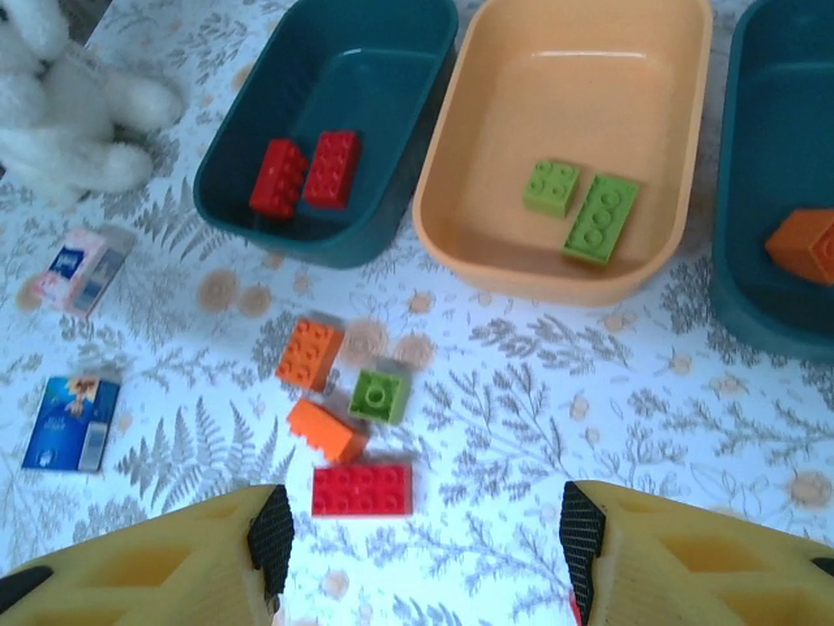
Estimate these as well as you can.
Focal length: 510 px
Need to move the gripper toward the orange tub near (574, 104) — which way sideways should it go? Right.
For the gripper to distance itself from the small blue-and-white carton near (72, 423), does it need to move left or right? Right.
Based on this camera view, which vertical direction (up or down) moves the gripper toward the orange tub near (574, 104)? Up.
